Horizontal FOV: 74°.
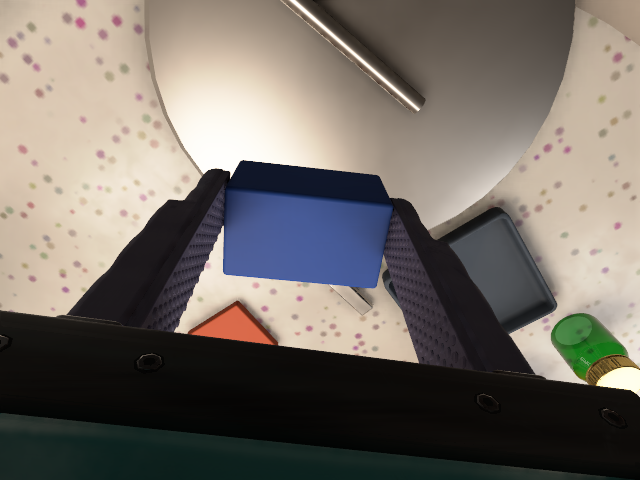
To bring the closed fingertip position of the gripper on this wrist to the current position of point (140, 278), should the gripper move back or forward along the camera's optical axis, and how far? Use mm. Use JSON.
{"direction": "back", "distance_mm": 100}

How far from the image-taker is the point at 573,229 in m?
0.469

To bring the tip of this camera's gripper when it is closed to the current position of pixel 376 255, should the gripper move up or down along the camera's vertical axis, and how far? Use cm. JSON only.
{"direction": "down", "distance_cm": 2.3}

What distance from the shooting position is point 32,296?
1.634 feet

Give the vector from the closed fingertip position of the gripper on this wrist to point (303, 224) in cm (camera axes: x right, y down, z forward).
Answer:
(-0.2, 0.9, -1.7)

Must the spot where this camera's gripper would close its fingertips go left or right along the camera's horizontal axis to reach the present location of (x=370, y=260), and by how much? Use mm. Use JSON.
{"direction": "right", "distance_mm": 30}

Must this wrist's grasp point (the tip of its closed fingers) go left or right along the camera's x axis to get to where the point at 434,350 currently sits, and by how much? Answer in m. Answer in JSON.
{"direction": "right", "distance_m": 0.040}

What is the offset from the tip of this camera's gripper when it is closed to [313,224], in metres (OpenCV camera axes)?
(0.003, 0.009, -0.016)

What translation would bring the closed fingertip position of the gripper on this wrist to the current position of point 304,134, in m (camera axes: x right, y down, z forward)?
(-0.008, -0.081, 0.184)

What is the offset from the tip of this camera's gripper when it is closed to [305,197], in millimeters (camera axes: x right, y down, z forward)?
(0, -2, -22)

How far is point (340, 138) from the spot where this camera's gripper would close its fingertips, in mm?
203

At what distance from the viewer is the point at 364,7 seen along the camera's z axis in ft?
1.137

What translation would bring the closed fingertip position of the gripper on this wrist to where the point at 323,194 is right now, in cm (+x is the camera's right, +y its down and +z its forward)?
(0.7, -0.4, -1.9)

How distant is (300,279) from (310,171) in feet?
0.184

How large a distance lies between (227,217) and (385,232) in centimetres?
7.2

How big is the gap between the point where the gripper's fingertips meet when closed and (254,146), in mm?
208

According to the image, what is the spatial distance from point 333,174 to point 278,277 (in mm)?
60

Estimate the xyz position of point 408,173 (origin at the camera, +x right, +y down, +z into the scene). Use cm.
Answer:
(8.5, -6.4, 40.9)

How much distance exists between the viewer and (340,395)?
0.232 feet

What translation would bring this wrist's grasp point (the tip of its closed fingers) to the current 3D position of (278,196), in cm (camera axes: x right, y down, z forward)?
(-1.2, -0.3, -2.3)
